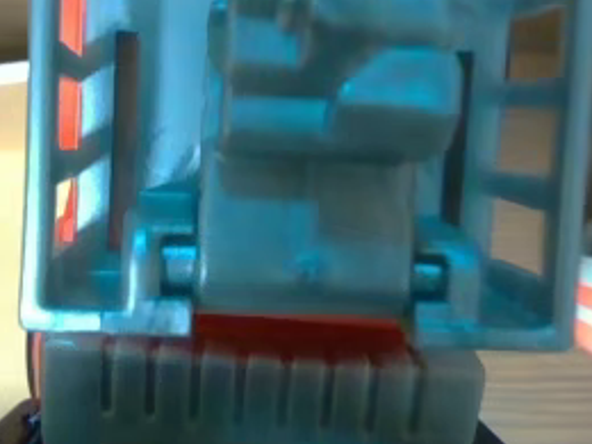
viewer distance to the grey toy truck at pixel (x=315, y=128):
67 mm
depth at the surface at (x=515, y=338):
74 mm
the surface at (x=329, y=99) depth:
67 mm
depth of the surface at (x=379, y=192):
71 mm
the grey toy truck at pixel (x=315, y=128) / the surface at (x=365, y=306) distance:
18 mm
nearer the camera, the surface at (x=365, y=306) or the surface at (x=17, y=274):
the surface at (x=365, y=306)
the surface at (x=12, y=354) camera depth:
331 mm
